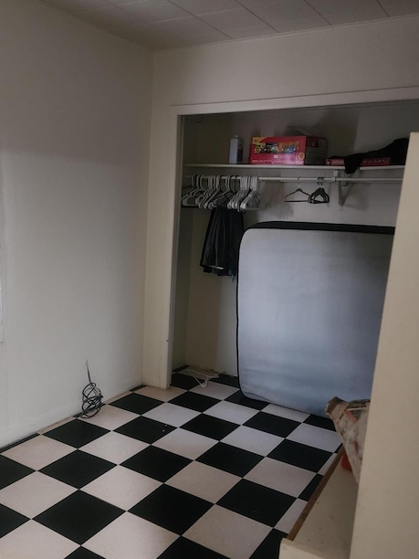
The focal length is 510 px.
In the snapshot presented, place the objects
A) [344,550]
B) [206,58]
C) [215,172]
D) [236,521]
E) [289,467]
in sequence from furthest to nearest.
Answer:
[215,172] > [206,58] > [289,467] > [236,521] > [344,550]

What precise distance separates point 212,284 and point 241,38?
75.4 inches

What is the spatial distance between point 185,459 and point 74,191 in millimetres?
1812

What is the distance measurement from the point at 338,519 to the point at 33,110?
8.64ft

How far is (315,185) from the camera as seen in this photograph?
152 inches

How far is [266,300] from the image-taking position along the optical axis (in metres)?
3.74

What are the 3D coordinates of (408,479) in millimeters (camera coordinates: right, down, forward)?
(404, 407, 1025)

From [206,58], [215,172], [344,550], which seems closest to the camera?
[344,550]

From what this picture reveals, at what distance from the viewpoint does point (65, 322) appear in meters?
3.27

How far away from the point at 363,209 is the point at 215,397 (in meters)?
1.78

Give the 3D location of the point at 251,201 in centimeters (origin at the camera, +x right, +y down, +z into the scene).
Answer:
(31, -57, 385)

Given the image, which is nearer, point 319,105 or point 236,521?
point 236,521

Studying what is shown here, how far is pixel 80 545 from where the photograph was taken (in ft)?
6.92

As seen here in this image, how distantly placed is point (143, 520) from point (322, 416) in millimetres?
1789

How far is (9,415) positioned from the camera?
9.63 ft

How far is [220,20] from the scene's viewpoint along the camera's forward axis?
3053mm

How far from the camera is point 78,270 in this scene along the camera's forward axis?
3326mm

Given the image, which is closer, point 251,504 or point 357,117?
point 251,504

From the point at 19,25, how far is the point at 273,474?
285 centimetres

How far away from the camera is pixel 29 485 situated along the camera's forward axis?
253cm

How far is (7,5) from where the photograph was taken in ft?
8.87

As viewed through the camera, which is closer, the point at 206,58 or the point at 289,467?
the point at 289,467

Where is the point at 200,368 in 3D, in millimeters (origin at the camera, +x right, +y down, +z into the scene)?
(-85, 822, 4597)
